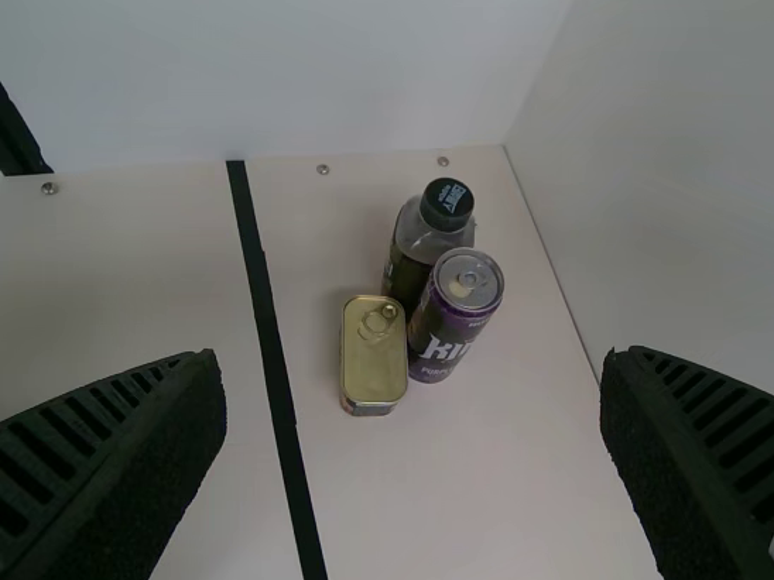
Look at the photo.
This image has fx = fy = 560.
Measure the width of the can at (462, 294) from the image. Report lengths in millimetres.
I'd estimate 51 millimetres.
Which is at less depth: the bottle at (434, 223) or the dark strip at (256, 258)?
The bottle sits closer.
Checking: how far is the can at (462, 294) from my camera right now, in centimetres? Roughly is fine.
About 41 centimetres from the camera.
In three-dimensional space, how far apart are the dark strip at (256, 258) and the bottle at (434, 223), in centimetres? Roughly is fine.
About 21 centimetres.
